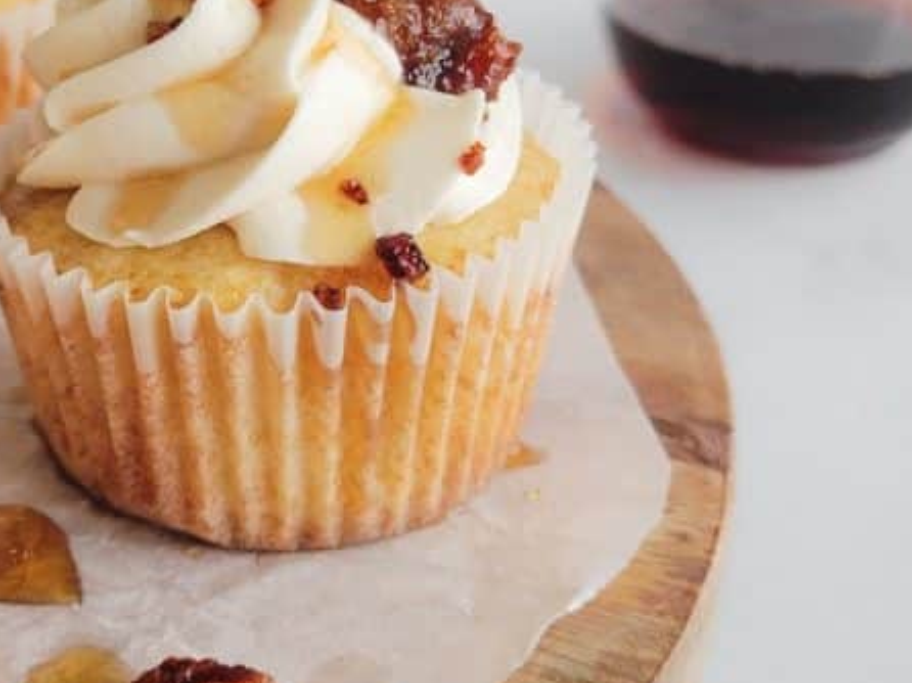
how far away is the cupcake at (283,195) from the camera in this shot
[millimetres] Roughly is fine. Digits only. Answer: 338
Please report the distance between the lens and the point at (340,178). [millimetres] Roughly is fine. Digits only. Answer: 341
Give me the direct distance from the cupcake at (283,195) to the piped frosting swirl at (240,86). [millimetres] Roughly is fine. Digits only. Answer: 14
Checking: how far is the piped frosting swirl at (240,86) from my camera right now? [millimetres] Roughly is fine. Digits only. Answer: 341
